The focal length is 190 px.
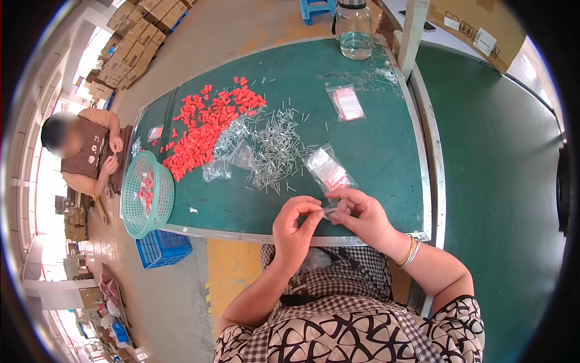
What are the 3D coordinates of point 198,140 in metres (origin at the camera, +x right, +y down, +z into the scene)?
(-0.261, -0.139, 0.472)

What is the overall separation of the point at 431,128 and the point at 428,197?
15.1cm

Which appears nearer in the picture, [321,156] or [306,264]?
[321,156]

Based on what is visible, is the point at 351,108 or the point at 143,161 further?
the point at 143,161

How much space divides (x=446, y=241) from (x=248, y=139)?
511 millimetres

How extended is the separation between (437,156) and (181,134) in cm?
72.8

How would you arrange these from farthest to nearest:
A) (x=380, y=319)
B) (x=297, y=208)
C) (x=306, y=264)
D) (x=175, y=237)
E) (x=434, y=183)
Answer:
(x=175, y=237) → (x=306, y=264) → (x=434, y=183) → (x=297, y=208) → (x=380, y=319)

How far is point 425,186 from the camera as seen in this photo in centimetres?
30.6

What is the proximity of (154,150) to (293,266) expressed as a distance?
66.9 cm

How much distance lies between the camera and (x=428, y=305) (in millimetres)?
257

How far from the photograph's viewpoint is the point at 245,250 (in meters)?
1.25

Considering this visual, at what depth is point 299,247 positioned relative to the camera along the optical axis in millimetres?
272

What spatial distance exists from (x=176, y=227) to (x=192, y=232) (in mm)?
71

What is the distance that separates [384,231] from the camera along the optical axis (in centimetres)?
26.0

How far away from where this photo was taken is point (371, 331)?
16.0 centimetres

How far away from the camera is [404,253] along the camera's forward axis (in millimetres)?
249

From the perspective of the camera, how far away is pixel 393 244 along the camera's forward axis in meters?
0.26

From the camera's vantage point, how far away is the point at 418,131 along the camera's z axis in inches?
12.62

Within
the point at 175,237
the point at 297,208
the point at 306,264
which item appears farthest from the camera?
the point at 175,237

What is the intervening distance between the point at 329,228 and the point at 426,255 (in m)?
0.20

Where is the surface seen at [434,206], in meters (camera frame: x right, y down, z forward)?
(0.298, 0.034, 0.295)

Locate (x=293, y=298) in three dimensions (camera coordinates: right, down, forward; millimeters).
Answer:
(9, 229, 346)
